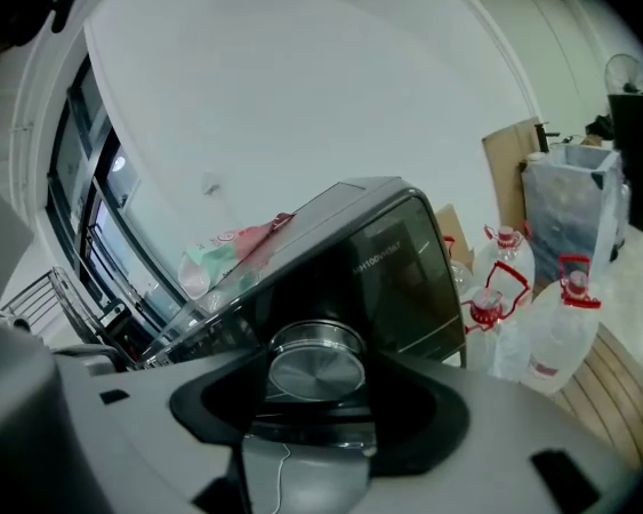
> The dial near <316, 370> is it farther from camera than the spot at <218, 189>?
No
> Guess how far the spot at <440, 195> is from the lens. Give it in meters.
0.754 meters
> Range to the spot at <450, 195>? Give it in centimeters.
75.0 centimeters
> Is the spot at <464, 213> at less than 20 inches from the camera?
No
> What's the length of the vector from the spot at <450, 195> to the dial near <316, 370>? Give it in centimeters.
101.3 centimeters
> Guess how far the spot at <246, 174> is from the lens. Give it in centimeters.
74.6 centimeters
